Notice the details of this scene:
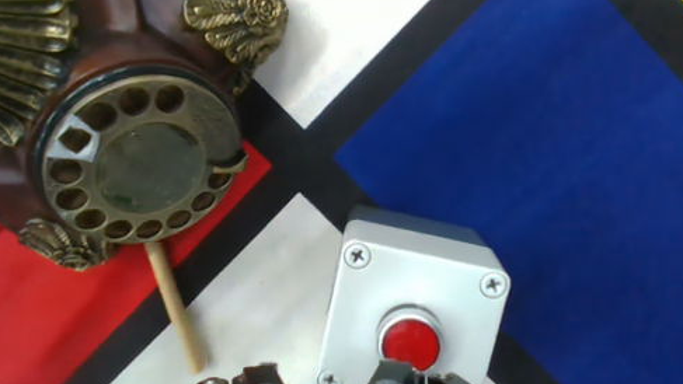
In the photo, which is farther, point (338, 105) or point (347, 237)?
point (338, 105)

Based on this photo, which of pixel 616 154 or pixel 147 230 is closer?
pixel 147 230

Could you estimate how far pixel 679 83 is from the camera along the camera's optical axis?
13.04 inches

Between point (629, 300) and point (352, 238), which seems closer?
point (352, 238)

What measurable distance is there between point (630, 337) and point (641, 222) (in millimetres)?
66

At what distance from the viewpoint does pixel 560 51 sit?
33.1cm

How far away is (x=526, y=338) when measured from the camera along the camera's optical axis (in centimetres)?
36.1

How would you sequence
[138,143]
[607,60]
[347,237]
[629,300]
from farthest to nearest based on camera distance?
[629,300] → [607,60] → [347,237] → [138,143]

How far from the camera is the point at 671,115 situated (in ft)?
1.10

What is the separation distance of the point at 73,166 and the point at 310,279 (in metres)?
0.15

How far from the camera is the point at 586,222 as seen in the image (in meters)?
0.35

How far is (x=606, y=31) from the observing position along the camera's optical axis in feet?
1.08

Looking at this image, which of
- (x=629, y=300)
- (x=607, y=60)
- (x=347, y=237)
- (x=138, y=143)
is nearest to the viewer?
(x=138, y=143)

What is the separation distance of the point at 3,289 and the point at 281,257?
16.5 cm

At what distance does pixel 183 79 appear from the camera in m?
0.25

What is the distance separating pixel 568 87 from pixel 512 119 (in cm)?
3.3

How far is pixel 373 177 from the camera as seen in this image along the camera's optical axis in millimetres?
348

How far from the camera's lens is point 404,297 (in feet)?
0.91

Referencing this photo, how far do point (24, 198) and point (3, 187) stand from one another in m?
0.01

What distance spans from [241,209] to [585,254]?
192 millimetres

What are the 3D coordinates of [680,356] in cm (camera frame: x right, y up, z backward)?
(19.1, -9.3, -35.9)

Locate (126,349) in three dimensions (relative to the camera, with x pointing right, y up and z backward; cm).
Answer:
(-12.7, -9.3, -37.3)

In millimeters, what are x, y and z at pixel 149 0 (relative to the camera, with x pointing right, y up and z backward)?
(-84, 83, -278)
